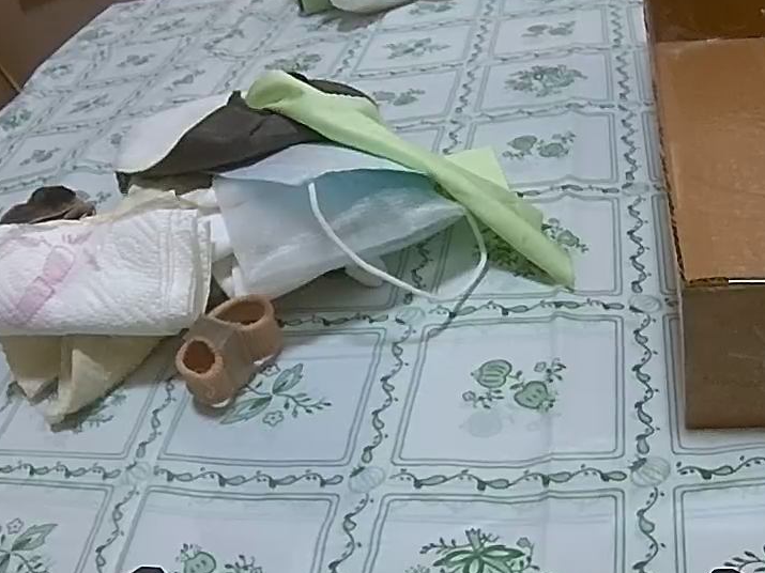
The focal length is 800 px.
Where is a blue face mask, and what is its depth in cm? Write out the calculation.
Pixel: (309, 212)
Endpoints: (223, 219), (453, 223)
Size in the image = sqrt((453 - 223)^2 + (223 - 219)^2) = 230 px
Actual size: about 9.9 cm
Depth = focal length * actual size / size in the image = 800 * 9.9 / 230 = 34.4 cm
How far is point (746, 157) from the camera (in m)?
0.373
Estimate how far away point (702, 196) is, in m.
0.358
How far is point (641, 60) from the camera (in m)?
0.474
